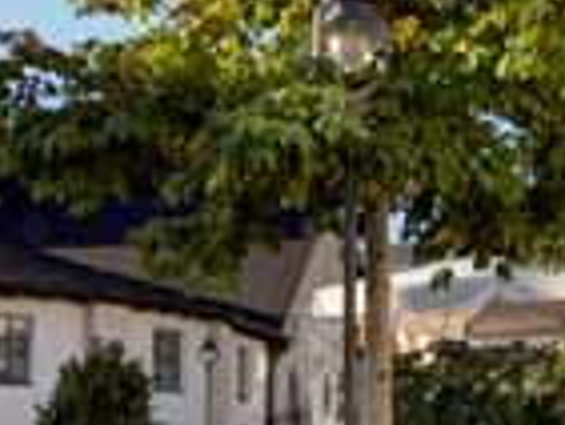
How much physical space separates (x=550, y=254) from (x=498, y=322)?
667cm

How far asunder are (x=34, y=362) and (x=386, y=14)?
23.0 meters

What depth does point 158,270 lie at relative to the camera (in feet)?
40.3

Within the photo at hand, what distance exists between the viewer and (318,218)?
12032 mm

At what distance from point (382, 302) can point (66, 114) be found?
204cm

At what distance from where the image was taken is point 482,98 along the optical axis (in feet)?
37.9

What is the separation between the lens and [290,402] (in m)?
49.1

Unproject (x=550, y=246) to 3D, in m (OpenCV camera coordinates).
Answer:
(1.40, 0.18, 12.31)

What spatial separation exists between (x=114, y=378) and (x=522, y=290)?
31.8ft

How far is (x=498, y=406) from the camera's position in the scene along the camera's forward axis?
14687 mm

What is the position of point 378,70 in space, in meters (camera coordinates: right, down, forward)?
(0.47, -0.69, 11.37)

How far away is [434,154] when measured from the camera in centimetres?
1116

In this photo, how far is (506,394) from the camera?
1471 cm

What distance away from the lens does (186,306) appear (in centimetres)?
3815

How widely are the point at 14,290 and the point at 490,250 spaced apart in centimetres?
2082

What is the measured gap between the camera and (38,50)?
458 inches

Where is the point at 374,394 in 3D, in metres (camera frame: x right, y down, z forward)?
(0.47, 0.92, 11.94)

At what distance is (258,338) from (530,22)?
114 feet
